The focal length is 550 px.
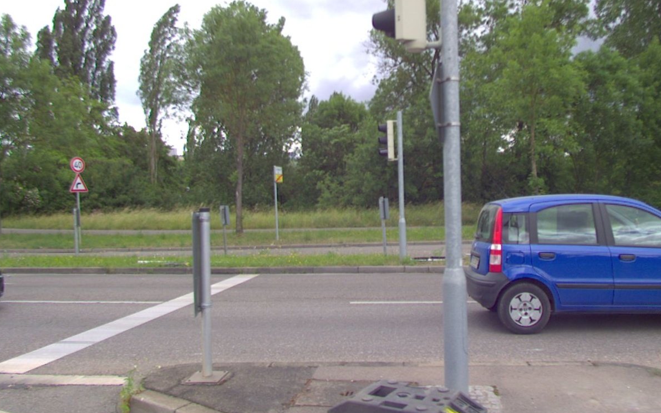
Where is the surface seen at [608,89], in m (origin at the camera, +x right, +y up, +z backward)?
(15.21, 6.21, -29.48)

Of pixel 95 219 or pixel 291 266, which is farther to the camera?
pixel 95 219

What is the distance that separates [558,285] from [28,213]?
4033cm

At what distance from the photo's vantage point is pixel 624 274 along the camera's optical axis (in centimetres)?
581

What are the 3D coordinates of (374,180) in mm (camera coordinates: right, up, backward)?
(2742, 1568, -33941)

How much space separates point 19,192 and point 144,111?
11500 millimetres

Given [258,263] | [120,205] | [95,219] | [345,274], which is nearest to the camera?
[345,274]

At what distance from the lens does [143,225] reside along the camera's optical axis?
103 feet

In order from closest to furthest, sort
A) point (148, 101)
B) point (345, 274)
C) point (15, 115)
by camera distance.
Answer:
point (345, 274)
point (15, 115)
point (148, 101)

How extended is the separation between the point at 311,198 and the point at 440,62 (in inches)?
1828

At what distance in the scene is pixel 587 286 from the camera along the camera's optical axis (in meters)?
5.82

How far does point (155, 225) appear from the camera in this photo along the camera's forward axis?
103ft

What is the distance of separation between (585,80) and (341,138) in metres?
25.5

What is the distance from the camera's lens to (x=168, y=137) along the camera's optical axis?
4975cm

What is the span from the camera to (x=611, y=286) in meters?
5.90

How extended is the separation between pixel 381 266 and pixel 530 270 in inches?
248

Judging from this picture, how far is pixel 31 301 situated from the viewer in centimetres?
971

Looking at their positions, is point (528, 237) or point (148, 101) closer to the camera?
point (528, 237)

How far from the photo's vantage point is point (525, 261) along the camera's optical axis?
19.3 feet

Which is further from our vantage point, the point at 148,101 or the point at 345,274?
the point at 148,101

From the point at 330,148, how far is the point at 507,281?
3900cm

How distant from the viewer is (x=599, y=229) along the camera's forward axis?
6653 mm

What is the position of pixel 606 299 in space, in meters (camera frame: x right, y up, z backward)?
(2.96, -0.97, -5.80)
